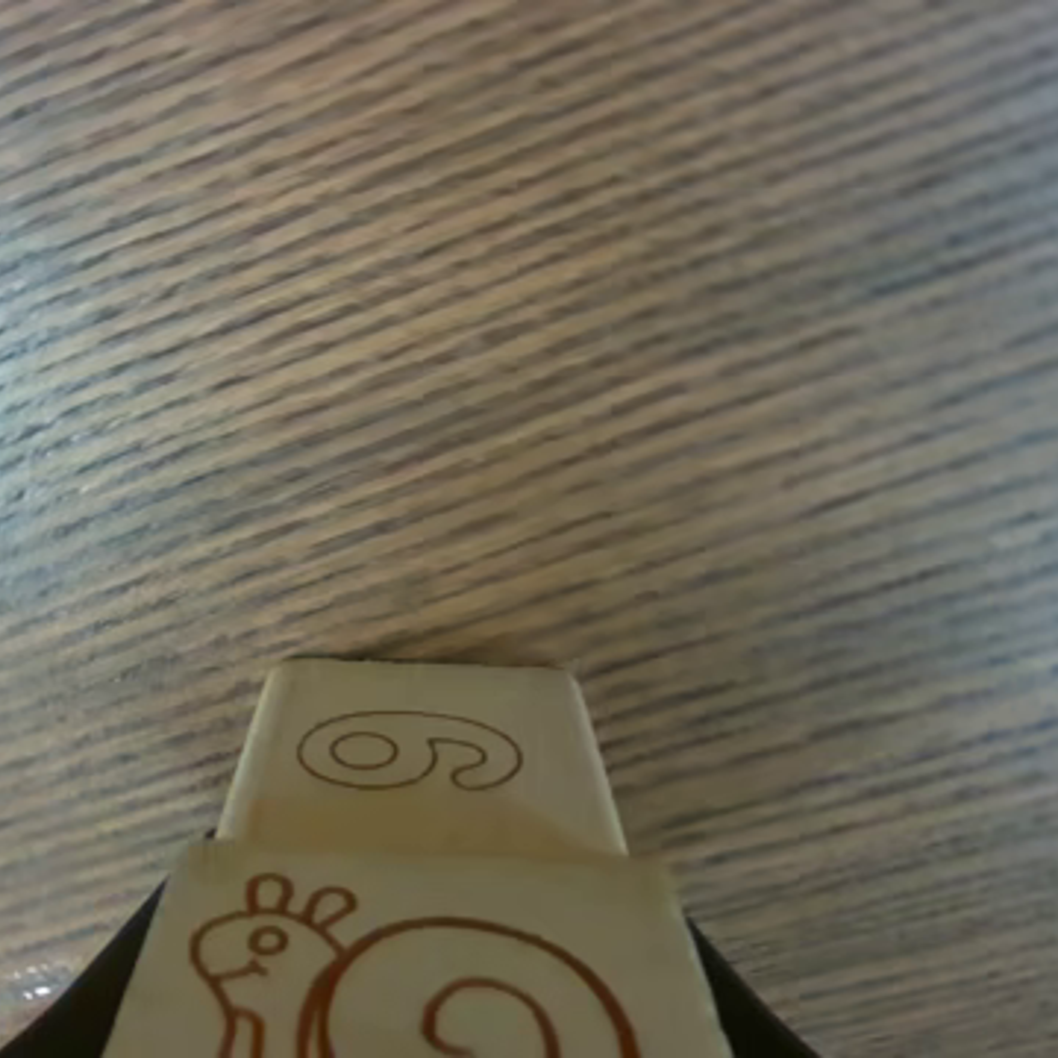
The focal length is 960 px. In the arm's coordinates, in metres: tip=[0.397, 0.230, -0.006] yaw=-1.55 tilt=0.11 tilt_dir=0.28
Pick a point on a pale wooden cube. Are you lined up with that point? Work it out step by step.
Pale wooden cube: at (407, 759)
Where the gripper would land: (414, 836)
Error right in the picture ≈ 0.000 m
Error up in the picture ≈ 0.020 m
Picture right, in the arm's axes = (cos(yaw), sin(yaw)) = (cos(-1.55), sin(-1.55)) = (0.021, -1.000)
Picture up, in the arm's axes = (-sin(yaw), cos(yaw)) = (1.000, 0.021)
Move = error right × picture right + error up × picture up = 0.000 × (0.021, -1.000) + 0.020 × (1.000, 0.021) = (0.020, 0.000) m
New position = tip + move = (0.397, 0.230) + (0.020, 0.000) = (0.417, 0.230) m
Length of the move = √(0.020² + 0.000²) = 0.02000 m
Lined up (within 0.02 m)? 0.02000 ≥ 0.02, so no
